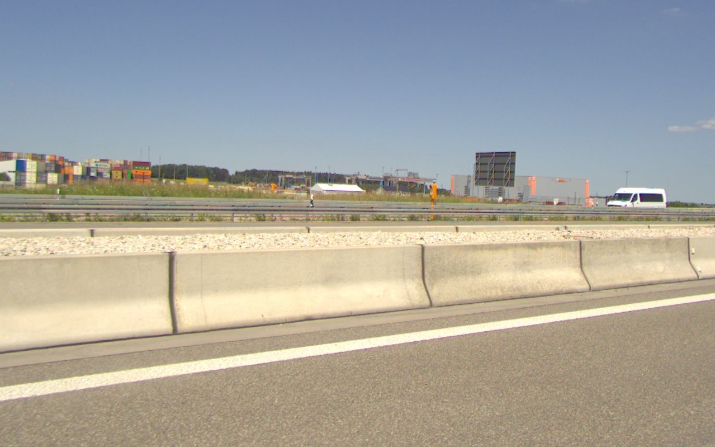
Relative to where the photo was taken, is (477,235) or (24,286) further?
(477,235)

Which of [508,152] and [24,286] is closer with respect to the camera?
[24,286]

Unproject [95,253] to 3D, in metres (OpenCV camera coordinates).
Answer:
(-2.62, 0.29, 5.38)

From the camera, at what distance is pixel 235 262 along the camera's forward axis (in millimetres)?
6186

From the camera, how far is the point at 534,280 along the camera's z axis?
8.97 meters

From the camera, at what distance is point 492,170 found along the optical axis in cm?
5603

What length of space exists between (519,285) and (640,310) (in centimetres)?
166

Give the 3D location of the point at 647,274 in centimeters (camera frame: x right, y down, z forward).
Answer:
(539, 90, 1075)

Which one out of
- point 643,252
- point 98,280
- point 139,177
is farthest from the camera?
point 139,177

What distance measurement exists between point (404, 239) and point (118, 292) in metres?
4.36

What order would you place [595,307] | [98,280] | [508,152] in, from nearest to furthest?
[98,280] → [595,307] → [508,152]

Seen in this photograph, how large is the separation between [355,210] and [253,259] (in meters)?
24.1

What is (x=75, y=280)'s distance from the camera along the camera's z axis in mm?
5269

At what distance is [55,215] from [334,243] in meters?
19.1

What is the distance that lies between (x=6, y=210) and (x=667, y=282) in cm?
2315

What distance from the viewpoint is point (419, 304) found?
7510mm

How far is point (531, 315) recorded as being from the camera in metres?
7.09

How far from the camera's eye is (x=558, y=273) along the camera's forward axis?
939 cm

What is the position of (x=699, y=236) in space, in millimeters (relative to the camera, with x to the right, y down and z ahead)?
(7191, 246, 12161)

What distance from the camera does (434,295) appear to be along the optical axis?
7.70 metres

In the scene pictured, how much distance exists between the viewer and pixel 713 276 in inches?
446

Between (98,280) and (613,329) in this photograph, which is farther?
(613,329)

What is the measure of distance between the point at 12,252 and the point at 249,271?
239 cm
